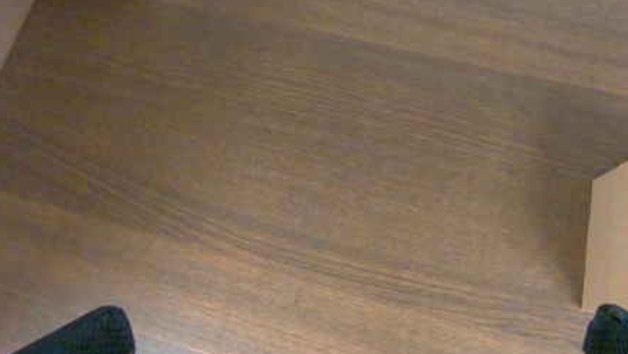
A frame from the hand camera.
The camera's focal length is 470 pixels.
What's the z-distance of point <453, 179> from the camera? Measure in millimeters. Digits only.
487

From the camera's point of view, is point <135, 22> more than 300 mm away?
Yes

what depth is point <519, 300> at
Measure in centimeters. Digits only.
44.7

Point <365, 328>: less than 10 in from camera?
No

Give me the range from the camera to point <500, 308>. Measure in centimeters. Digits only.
44.9

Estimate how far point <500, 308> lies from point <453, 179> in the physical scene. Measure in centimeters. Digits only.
13.9

